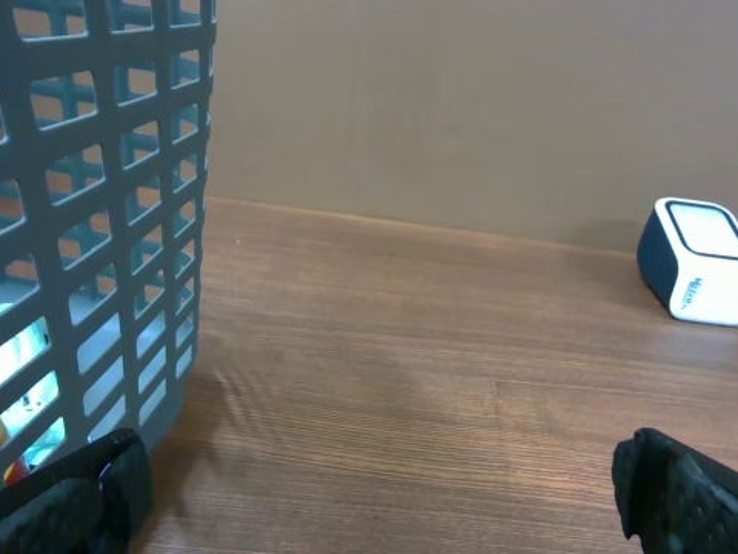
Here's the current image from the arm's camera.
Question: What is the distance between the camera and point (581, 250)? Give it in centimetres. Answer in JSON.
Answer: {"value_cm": 60.8}

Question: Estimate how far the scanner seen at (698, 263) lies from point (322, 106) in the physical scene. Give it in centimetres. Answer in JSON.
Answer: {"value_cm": 43.0}

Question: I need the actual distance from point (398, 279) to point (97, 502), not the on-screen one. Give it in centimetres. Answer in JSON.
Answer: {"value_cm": 43.4}

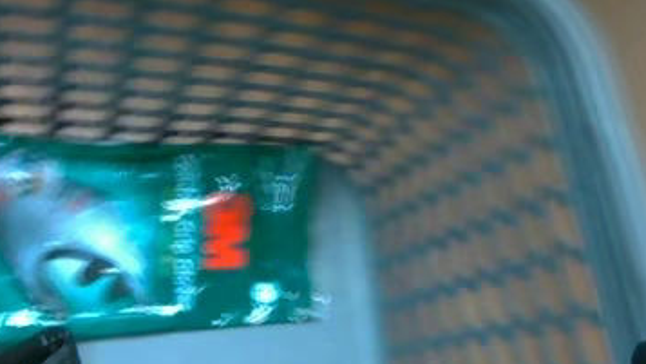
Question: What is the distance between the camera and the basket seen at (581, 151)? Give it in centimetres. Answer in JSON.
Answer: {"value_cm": 32.5}

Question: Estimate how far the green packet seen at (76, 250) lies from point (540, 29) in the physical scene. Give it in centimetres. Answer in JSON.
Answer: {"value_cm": 32.2}

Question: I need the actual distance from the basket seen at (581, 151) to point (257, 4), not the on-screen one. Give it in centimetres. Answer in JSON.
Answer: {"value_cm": 20.1}

